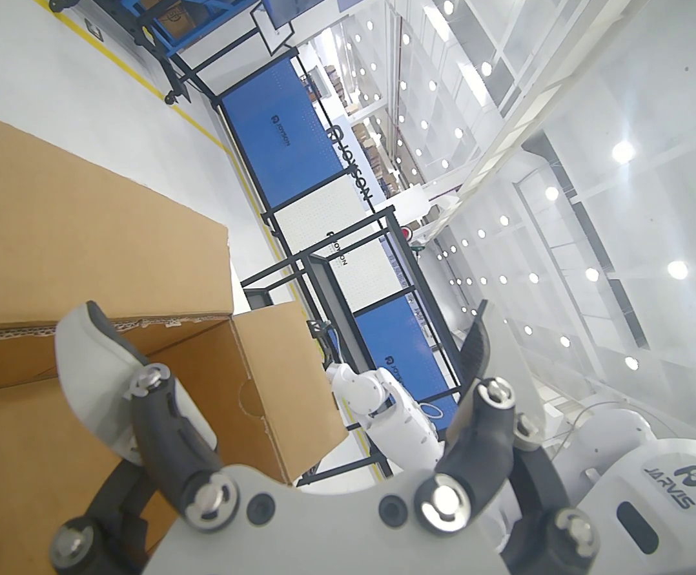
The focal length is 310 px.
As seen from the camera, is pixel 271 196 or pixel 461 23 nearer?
pixel 271 196

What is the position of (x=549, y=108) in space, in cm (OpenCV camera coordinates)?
(273.6, -243.4, 421.3)

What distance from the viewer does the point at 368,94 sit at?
17.961 feet

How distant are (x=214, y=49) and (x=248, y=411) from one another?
3592mm

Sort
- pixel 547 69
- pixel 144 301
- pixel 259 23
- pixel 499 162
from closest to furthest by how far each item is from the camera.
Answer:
pixel 144 301
pixel 259 23
pixel 547 69
pixel 499 162

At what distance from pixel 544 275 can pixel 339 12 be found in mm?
5036

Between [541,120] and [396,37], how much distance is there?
2.468 metres

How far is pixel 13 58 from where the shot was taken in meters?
1.062

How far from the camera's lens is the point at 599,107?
3872mm

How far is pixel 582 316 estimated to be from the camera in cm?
519.6

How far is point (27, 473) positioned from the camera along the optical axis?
0.234 meters

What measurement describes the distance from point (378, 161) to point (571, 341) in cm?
482.4

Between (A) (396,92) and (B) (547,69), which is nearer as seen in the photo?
(B) (547,69)

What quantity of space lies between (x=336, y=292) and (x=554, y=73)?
4.298m

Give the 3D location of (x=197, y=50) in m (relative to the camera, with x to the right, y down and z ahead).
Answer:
(-1.412, -2.231, 2.745)

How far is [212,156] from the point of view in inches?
106.91

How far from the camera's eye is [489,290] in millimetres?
6533

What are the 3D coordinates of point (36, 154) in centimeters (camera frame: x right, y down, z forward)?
(-19.7, -8.5, 17.3)

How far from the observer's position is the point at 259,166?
3267mm

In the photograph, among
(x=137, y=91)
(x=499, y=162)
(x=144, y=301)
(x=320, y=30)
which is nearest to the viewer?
(x=144, y=301)

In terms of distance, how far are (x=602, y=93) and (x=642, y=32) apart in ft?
2.470

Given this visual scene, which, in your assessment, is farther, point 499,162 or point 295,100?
point 499,162

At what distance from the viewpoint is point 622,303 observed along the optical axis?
4.644 m
